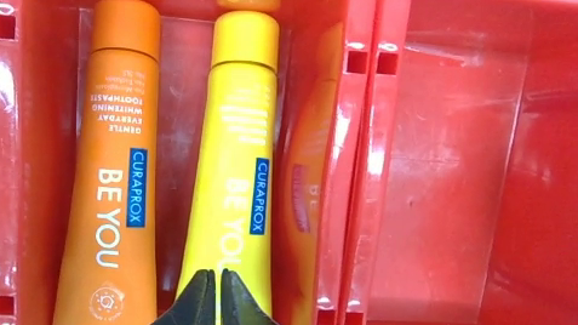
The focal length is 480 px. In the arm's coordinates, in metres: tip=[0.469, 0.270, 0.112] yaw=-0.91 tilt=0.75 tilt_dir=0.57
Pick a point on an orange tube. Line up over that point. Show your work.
Orange tube: at (106, 297)
Spot straight below the gripper: (208, 252)
Offset right in the image ≈ -0.043 m
Offset up in the image ≈ -0.019 m
Image right, in the arm's axes = (cos(yaw), sin(yaw)) = (cos(-0.91), sin(-0.91)) = (0.614, -0.790)
Image up, in the arm's axes = (-sin(yaw), cos(yaw)) = (0.790, 0.614)
Move = offset right · image right + offset up · image up = -0.043 · (0.614, -0.790) + (-0.019) · (0.790, 0.614) = (-0.041, 0.022) m
Goal = tip + move = (0.469, 0.270) + (-0.041, 0.022) = (0.428, 0.292) m
Length of the move = √((-0.041)² + 0.022²) = 0.047 m
Lined up already (within 0.02 m)? 0.047 ≥ 0.02, so no
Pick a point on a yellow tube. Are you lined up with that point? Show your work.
Yellow tube: at (229, 228)
Spot straight below the gripper: (208, 252)
Offset right in the image ≈ 0.008 m
Offset up in the image ≈ 0.009 m
Image right, in the arm's axes = (cos(yaw), sin(yaw)) = (cos(-0.91), sin(-0.91)) = (0.614, -0.790)
Image up, in the arm's axes = (-sin(yaw), cos(yaw)) = (0.790, 0.614)
Move = offset right · image right + offset up · image up = 0.008 · (0.614, -0.790) + 0.009 · (0.790, 0.614) = (0.012, -0.001) m
Goal = tip + move = (0.469, 0.270) + (0.012, -0.001) = (0.481, 0.269) m
Length of the move = √(0.012² + (-0.001)²) = 0.012 m
Lined up (within 0.02 m)? 0.012 < 0.02, so yes
